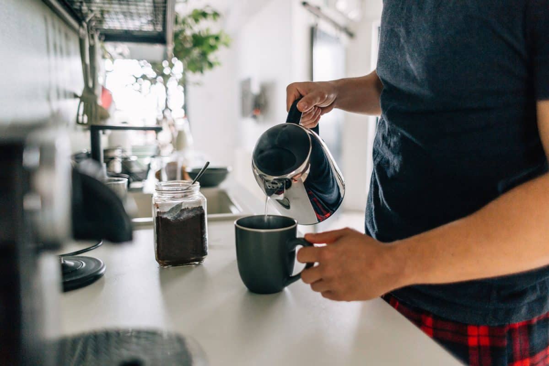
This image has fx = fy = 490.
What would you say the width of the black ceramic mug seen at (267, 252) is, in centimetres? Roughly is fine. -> I'd say 11cm.
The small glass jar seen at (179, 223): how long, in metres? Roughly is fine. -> 0.13m.
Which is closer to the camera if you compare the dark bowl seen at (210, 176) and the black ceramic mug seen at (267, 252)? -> The black ceramic mug is the nearer one.
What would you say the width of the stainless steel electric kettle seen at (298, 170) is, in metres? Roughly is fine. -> 0.11m wide.
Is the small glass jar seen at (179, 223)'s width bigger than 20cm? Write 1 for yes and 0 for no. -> 0
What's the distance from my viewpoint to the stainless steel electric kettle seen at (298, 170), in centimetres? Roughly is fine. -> It's roughly 69cm from the lens.
